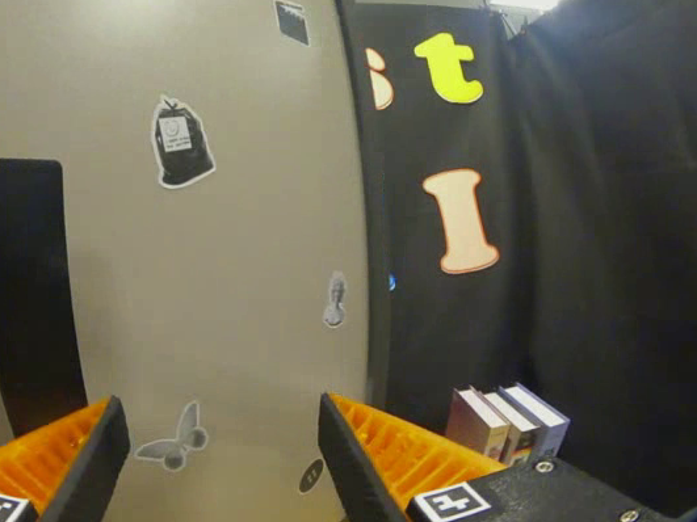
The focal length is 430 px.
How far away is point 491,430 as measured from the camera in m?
0.495

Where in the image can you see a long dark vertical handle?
(25, 297)

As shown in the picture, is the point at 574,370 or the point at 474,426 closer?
the point at 474,426

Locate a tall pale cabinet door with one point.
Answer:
[137, 165]

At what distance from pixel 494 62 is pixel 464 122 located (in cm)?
28.7

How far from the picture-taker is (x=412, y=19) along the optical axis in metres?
1.117

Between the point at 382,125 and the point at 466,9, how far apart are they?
2.010 ft

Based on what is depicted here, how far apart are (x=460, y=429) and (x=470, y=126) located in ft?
2.872

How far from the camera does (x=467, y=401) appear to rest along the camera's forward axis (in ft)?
1.937

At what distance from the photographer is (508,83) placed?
3.721ft

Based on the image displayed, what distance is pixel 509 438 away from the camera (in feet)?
1.612

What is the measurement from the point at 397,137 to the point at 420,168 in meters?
0.112

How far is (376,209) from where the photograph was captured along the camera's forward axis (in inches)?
15.48

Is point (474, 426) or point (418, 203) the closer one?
point (474, 426)

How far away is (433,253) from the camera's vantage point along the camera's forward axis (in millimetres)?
1068

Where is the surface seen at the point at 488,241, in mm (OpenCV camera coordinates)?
(368, -48, 1081)

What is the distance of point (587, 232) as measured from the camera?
0.958 meters

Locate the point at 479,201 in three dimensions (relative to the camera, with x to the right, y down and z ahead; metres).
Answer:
(0.350, -0.167, 1.088)
